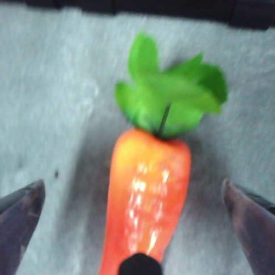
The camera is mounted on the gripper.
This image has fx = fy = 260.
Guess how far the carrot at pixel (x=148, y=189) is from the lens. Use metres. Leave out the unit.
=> 0.118
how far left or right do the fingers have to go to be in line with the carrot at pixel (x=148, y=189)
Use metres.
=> right: 0.006
